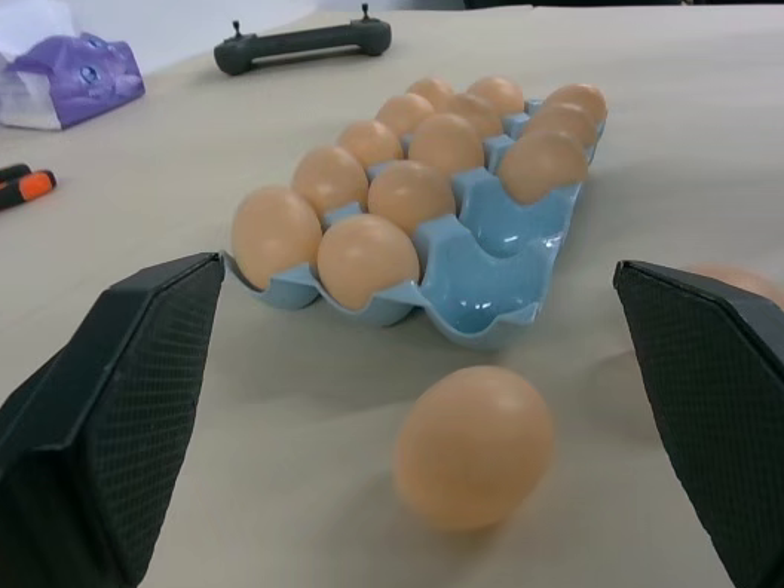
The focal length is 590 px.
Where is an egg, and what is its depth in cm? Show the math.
Pixel: (474, 452)
Edge pixels: (416, 511), (529, 383)
Size in pixels = √((529 − 416)² + (511 − 383)²) = 171 px
True size ≈ 4.6 cm
Distance = focal length × true size ÷ size in pixels = 590 × 4.6 ÷ 171 = 15.9 cm
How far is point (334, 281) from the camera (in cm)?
22.7
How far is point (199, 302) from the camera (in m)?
0.091
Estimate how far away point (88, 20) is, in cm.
67.8
